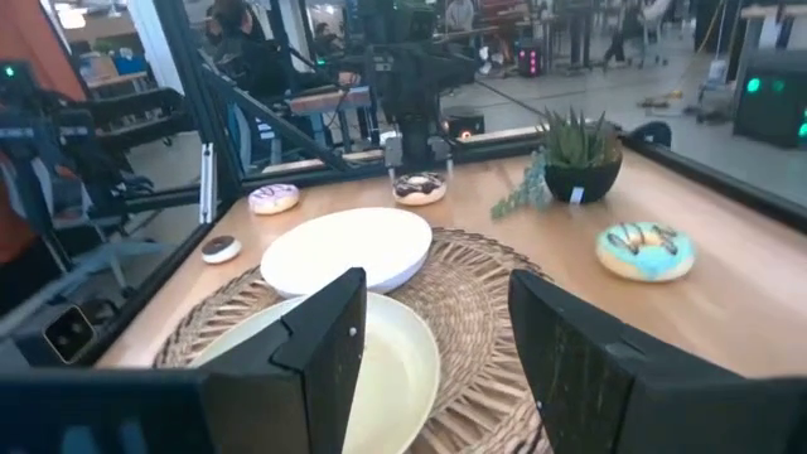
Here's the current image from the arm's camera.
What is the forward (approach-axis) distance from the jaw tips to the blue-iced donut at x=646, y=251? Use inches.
9.9
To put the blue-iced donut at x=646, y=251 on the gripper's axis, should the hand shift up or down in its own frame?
down
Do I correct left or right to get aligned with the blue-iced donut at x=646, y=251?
right
